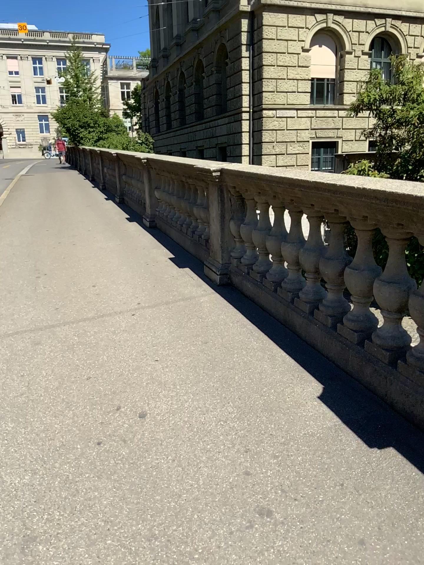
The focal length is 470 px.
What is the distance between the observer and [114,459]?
2047 mm

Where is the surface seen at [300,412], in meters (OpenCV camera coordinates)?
(0.43, 0.65, 2.32)

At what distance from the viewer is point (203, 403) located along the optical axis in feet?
7.98

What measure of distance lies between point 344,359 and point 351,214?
795mm

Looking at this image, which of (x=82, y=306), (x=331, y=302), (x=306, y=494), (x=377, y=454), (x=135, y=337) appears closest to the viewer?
(x=306, y=494)

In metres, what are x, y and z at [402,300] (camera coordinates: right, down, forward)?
(0.92, 0.09, 2.29)

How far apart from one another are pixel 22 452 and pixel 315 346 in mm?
1740

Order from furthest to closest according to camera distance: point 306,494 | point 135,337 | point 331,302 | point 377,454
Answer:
1. point 135,337
2. point 331,302
3. point 377,454
4. point 306,494

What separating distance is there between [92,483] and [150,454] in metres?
0.27

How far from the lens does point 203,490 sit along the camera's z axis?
1.84 metres

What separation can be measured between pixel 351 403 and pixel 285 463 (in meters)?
0.56

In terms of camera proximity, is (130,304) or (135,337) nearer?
(135,337)

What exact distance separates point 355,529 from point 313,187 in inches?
67.7

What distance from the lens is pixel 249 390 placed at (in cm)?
254

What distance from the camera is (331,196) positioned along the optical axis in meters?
2.48

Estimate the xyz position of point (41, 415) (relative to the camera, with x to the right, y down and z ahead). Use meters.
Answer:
(-0.88, 0.69, 2.41)

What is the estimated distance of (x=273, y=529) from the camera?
164cm

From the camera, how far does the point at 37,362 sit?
9.84ft

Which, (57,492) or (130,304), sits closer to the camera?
(57,492)

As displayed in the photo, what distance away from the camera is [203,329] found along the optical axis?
338 cm

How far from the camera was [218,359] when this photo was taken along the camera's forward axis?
9.51 feet

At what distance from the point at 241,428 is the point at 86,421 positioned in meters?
0.77

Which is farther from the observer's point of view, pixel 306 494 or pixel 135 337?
pixel 135 337
